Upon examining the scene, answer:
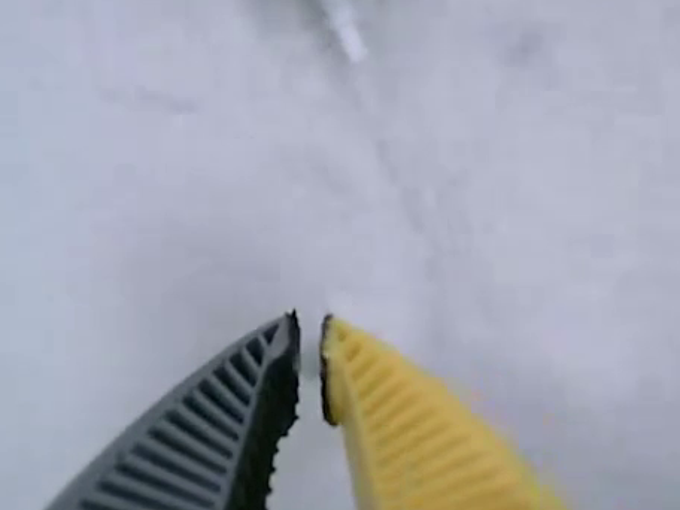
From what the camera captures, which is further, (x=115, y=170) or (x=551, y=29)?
(x=115, y=170)

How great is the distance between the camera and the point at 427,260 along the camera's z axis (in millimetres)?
172

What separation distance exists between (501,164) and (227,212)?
2.87 inches

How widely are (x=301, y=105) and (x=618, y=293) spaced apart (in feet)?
0.30

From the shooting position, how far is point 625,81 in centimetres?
14.5

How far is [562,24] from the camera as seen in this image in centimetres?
14.3

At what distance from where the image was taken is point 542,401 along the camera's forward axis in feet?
0.60

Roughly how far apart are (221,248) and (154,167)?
0.091 feet

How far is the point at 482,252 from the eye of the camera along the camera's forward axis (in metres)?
0.17

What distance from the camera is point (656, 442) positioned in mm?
179

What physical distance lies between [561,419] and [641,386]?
2.3 cm

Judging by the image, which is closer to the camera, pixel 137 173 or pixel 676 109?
pixel 676 109

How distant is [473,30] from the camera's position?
0.15 meters

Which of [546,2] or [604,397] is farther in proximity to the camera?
[604,397]

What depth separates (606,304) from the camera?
0.548ft

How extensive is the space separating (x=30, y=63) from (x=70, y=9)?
0.063ft

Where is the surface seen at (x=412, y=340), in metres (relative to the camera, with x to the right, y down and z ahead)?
(0.020, 0.023, 0.183)

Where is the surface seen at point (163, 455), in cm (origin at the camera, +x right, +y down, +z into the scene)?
(-2.4, 2.8, 9.4)

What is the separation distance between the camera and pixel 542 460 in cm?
18.9

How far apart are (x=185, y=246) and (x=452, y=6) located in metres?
0.10

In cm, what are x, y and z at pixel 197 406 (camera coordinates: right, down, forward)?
(-2.2, 2.3, 10.6)
